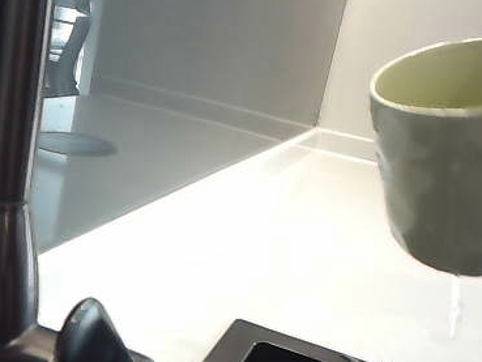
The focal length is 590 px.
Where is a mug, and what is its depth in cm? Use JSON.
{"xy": [480, 156], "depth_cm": 26.4}
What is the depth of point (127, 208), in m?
0.55
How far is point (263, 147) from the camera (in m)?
0.95
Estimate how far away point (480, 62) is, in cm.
31.0
